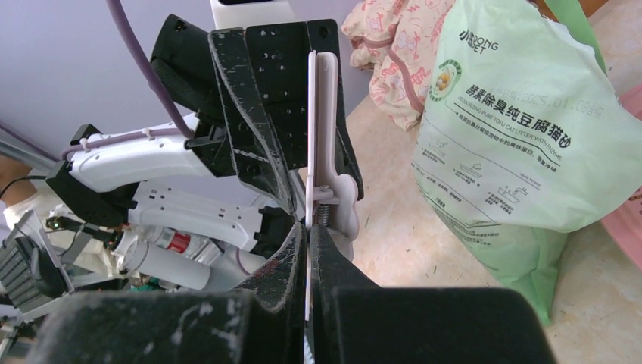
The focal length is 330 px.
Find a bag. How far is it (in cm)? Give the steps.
Position in the image: (527, 166)
Edge pixels: (433, 76), (621, 203)
Size in the image = √((621 - 433)² + (203 - 76)²) = 227 px
Physical size ≈ 21.8 cm
Depth = focal length · physical size / size in the image = 330 · 21.8 / 227 = 31.7 cm
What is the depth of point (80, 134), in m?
0.410
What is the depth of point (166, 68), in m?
0.268
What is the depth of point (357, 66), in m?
0.753
